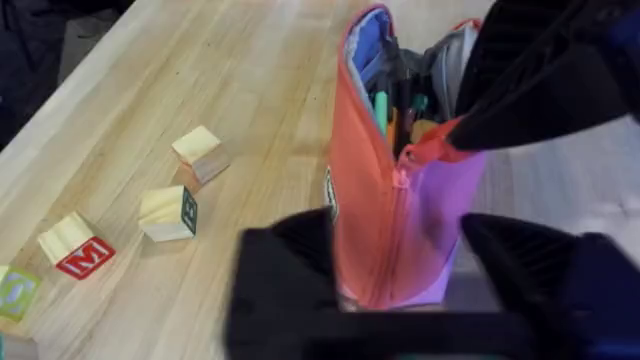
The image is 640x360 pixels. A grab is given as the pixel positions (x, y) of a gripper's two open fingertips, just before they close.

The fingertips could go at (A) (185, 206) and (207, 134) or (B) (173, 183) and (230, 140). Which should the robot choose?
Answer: B

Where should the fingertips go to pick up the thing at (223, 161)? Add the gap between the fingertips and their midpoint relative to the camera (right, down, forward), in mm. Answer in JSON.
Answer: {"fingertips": [[177, 182], [230, 144]], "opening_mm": 54, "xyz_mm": [-94, -18, 307]}

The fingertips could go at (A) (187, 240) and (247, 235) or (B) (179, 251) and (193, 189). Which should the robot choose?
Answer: B

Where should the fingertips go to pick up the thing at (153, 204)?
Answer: [[120, 236], [225, 214]]

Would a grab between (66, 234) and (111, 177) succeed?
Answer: No

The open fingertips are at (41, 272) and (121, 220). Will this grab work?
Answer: Yes

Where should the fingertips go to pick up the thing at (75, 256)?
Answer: [[46, 282], [121, 221]]

